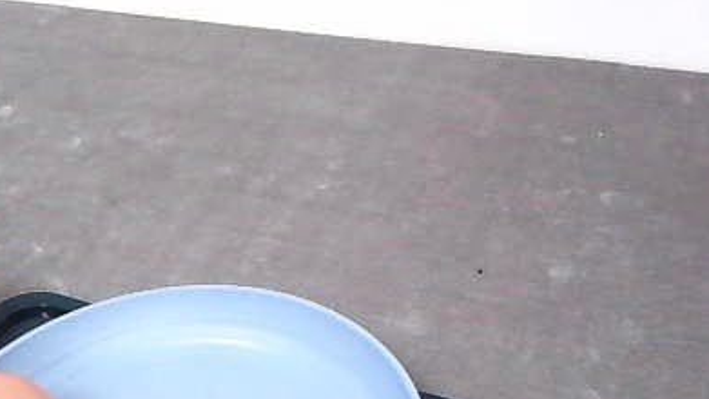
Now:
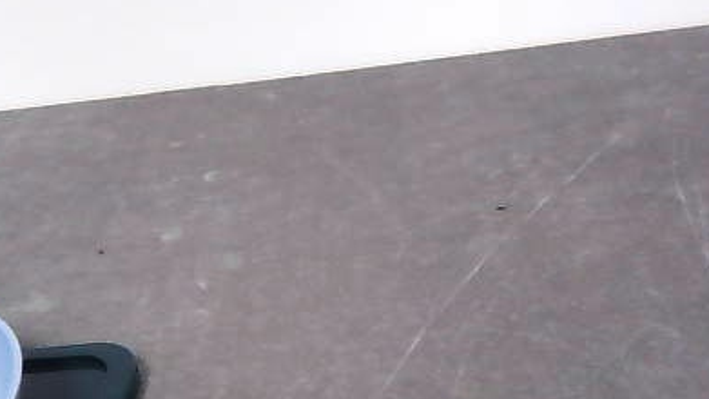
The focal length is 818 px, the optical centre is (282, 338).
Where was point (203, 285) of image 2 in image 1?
[596, 357]
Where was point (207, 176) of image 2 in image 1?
[604, 197]
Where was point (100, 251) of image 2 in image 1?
[479, 269]
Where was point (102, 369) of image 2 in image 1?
out of view
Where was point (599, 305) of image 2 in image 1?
out of view
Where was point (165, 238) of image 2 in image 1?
[553, 274]
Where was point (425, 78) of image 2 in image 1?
out of view
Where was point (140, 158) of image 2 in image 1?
[527, 149]
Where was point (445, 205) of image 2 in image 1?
out of view
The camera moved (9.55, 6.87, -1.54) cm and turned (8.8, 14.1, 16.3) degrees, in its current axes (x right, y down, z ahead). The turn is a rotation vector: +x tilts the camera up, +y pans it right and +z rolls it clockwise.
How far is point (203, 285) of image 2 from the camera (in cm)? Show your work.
Match in image 1: (596, 357)
Lens distortion: small
Corrected for the turn = (596, 357) rotated by (-8.8, -14.1, -16.3) degrees = (395, 421)
Disparity in x = 395 − 203 = 192 px
Pixels from centre = 395 − 282 = 113 px
Depth = (focal length × move right − pixels from centre × move ahead) ÷ disparity = (818 × 9.55 − 113 × (-1.54)) ÷ 192 = (7811.9 − (-174.02)) ÷ 192 = 7985.92 ÷ 192 = 41.6 cm
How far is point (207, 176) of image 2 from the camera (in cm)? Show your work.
Match in image 1: (604, 197)
Lens distortion: small
Corrected for the turn = (604, 197) rotated by (-8.8, -14.1, -16.3) degrees = (356, 277)
Disparity in x = 356 − 207 = 149 px
Pixels from centre = 356 − 282 = 74 px
Depth = (focal length × move right − pixels from centre × move ahead) ÷ disparity = (818 × 9.55 − 74 × (-1.54)) ÷ 149 = (7811.9 − (-113.96)) ÷ 149 = 7925.86 ÷ 149 = 53.2 cm
